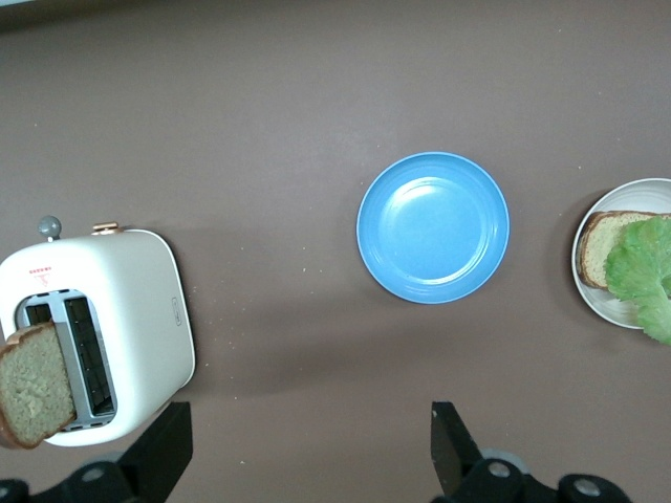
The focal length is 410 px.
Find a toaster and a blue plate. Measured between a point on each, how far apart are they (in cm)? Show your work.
Toaster: pixel (108, 285), depth ≈ 41.2 cm
Blue plate: pixel (434, 220), depth ≈ 54.3 cm
Gap in the image plane ≈ 37.1 cm
Depth gap = 54.3 - 41.2 = 13.1 cm
Total distance = √(gap in the image plane² + depth gap²) = √(37.1² + 13.1²) = 39.3 cm
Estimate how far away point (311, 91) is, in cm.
53.8
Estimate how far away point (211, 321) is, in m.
0.575
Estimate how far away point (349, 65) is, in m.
0.533
